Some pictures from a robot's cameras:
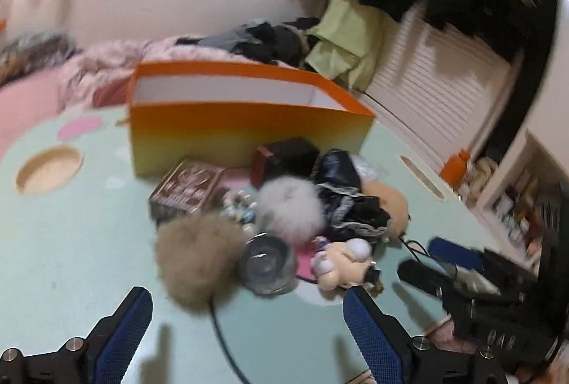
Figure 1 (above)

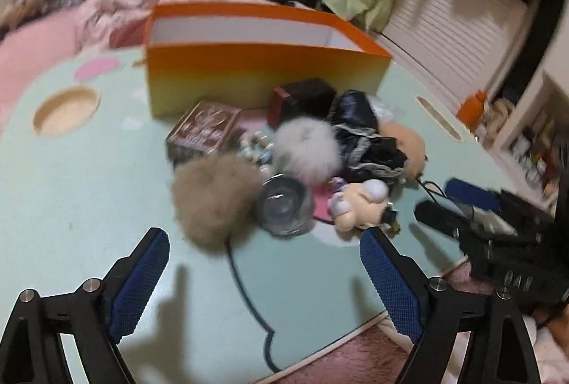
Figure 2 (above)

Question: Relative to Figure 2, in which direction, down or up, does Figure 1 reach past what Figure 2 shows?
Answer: up

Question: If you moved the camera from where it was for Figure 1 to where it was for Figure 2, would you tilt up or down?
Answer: down

